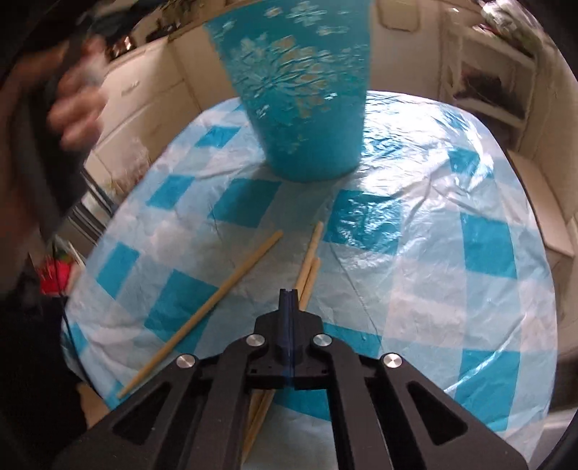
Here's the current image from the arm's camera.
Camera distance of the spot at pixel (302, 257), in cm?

15 centimeters

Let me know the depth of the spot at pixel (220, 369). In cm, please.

6 centimeters

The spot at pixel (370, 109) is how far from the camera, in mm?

261 millimeters

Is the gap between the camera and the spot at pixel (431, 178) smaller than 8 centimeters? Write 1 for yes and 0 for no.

0

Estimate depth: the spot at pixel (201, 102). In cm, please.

122 centimeters

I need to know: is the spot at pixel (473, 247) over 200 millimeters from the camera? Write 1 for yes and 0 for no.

0

